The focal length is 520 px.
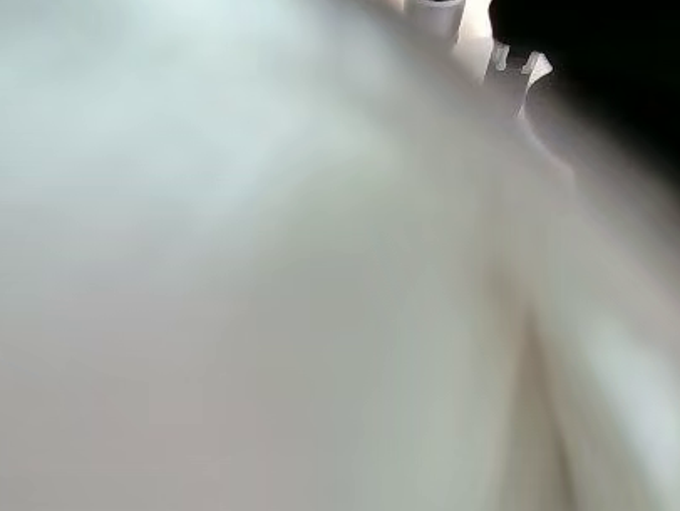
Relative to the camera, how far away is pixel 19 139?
0.434 ft

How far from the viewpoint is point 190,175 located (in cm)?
12.9

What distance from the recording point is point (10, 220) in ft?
0.408

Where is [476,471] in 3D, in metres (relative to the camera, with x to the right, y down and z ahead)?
(0.026, 0.040, 0.100)

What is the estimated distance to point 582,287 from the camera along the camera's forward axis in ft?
0.346

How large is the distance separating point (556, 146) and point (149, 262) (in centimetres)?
8.9

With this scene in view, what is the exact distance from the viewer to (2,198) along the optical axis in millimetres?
127

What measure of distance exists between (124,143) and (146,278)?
0.037 metres

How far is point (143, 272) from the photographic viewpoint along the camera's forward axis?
0.120m

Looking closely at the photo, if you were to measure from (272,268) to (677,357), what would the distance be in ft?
0.272

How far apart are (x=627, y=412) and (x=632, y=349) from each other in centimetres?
1.2

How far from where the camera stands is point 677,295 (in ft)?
0.336

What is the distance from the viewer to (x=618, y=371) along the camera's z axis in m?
0.095

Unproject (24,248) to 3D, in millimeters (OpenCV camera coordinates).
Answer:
(-70, -2, 122)

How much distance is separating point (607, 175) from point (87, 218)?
0.368 ft

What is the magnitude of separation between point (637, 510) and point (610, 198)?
0.057 metres

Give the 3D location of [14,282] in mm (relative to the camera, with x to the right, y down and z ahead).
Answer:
(-69, 5, 118)

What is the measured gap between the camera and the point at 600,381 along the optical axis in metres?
0.097
